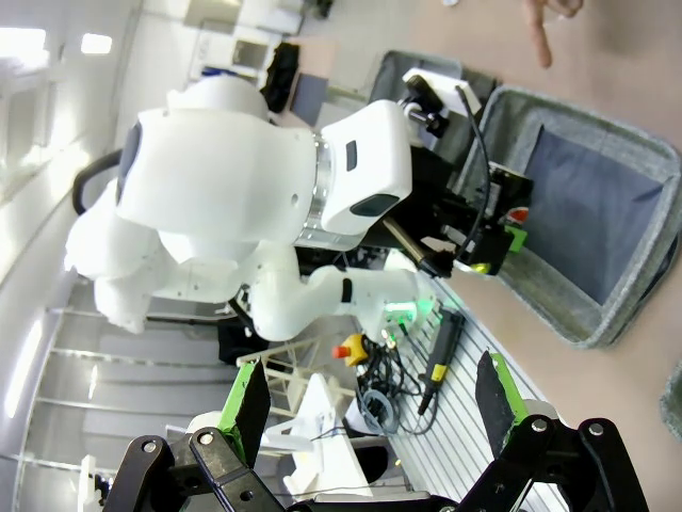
Which is closest to the camera between the spot at (514, 106) and the spot at (578, 419)?
1. the spot at (514, 106) 2. the spot at (578, 419)
Answer: 2
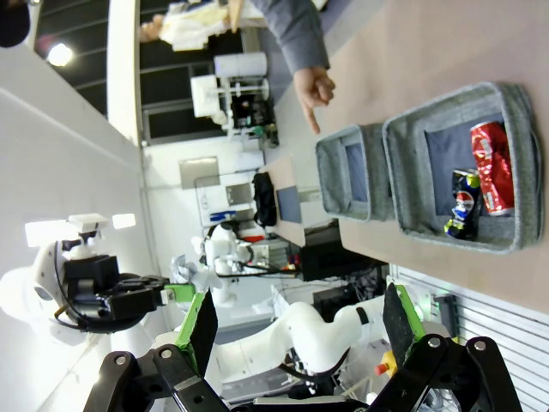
Which is closest to the camera between the spot at (90, 136) and the spot at (445, 372)?
1. the spot at (90, 136) 2. the spot at (445, 372)
Answer: 2
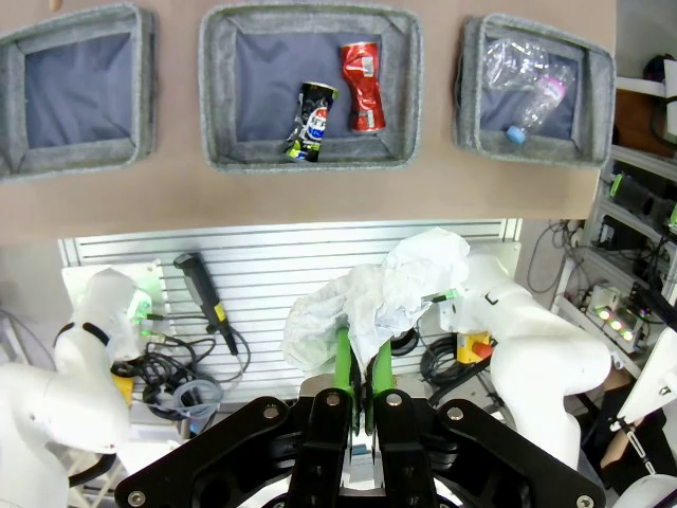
Which is closest to the camera between the spot at (585, 33) and the spot at (248, 291)?
1. the spot at (248, 291) 2. the spot at (585, 33)
Answer: 2
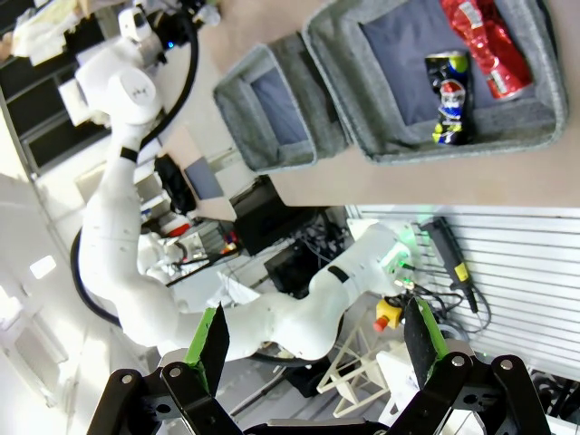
Which is closest to the camera between the spot at (385, 192) and the spot at (88, 125)?
1. the spot at (385, 192) 2. the spot at (88, 125)
Answer: 1
